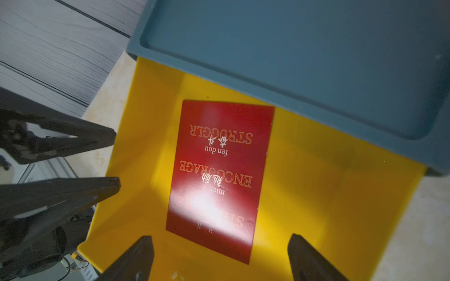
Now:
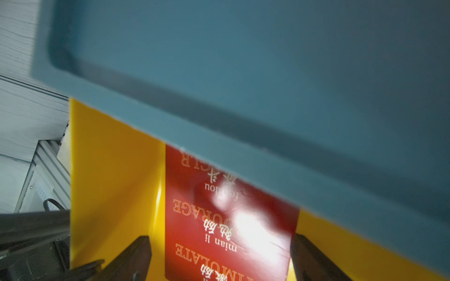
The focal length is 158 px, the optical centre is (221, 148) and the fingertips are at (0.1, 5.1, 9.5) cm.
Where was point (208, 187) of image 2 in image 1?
[207, 148]
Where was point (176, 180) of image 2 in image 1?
[184, 146]
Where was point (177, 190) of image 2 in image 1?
[184, 153]
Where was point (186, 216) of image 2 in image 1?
[189, 173]
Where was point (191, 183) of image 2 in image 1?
[195, 147]
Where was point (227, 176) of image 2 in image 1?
[220, 139]
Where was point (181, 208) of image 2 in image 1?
[186, 167]
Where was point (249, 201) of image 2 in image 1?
[235, 155]
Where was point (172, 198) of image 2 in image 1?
[180, 160]
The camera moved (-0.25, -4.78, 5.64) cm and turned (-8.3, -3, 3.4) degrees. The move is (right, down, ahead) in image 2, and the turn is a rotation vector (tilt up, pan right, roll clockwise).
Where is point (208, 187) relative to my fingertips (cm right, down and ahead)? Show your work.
Match in image 1: (207, 148)
Lens distortion: small
Corrected for the turn = (207, 148) rotated by (8.3, 3, -3.4) degrees = (215, 126)
Shift in y = 126 - 187 = -61 px
Pixels from centre = 126 - 148 = -22 px
Depth = (focal length × move down - pixels from centre × move ahead) / shift = (158 × (-4.78) - (-22) × 5.64) / (-61) = (-755.24 - (-124.08)) / (-61) = -631.16 / (-61) = 10.3 cm
Right of the camera ≈ -0.9 cm
Down from the camera ≈ 2.3 cm
Offset = (right, down, depth) - fingertips = (-0.9, 2.3, 10.3) - (0.1, 5.1, 9.5) = (-1.0, -2.8, 0.8) cm
Would the fingertips close on that exact spot? no
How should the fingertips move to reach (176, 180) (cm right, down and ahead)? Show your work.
Match in image 1: (184, 146)
Lens distortion: small
Corrected for the turn = (184, 146) rotated by (8.3, 3, -3.4) degrees = (192, 125)
Shift in y = 125 - 180 = -55 px
Pixels from centre = 125 - 148 = -23 px
Depth = (focal length × move down - pixels from centre × move ahead) / shift = (158 × (-4.78) - (-23) × 5.64) / (-55) = (-755.24 - (-129.72)) / (-55) = -625.52 / (-55) = 11.4 cm
Right of the camera = (x - centre x) × depth / focal length = (176 - 221) × 11.4 / 158 = -3.2 cm
Down from the camera = (y - centre y) × depth / focal length = (180 - 148) × 11.4 / 158 = 2.3 cm
Offset = (right, down, depth) - fingertips = (-3.2, 2.3, 11.4) - (0.1, 5.1, 9.5) = (-3.3, -2.8, 1.9) cm
Would the fingertips close on that exact spot? no
